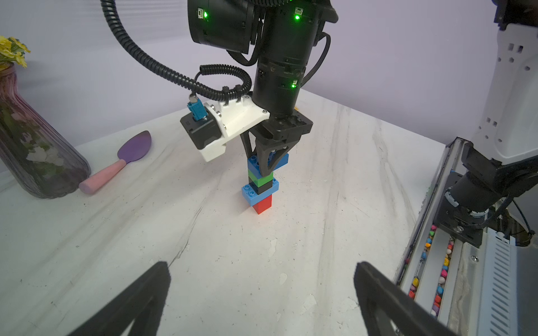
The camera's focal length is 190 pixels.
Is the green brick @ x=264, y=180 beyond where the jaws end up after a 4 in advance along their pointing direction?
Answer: Yes
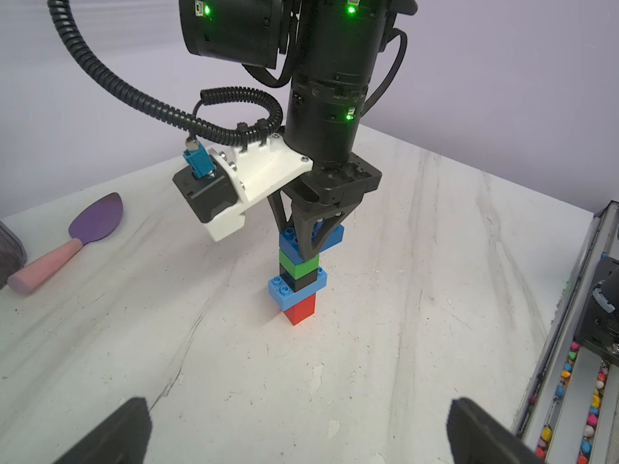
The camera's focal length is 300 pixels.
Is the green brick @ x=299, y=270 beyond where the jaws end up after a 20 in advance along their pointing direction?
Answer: No
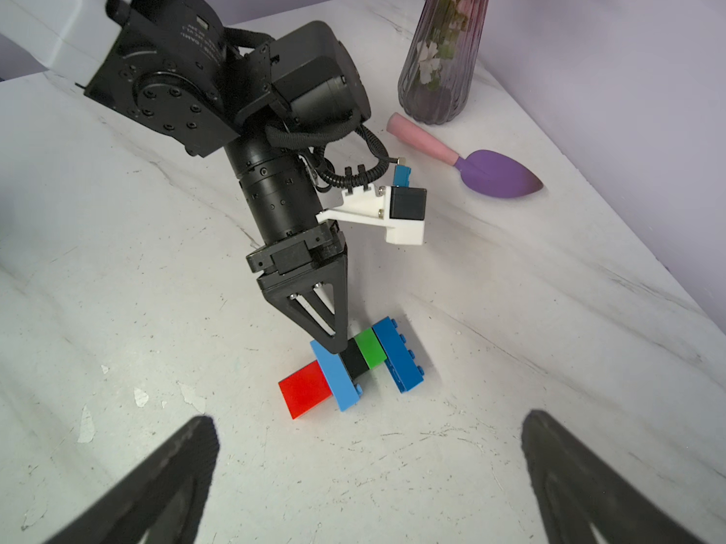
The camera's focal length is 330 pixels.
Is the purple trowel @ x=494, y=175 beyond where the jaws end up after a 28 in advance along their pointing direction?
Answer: No
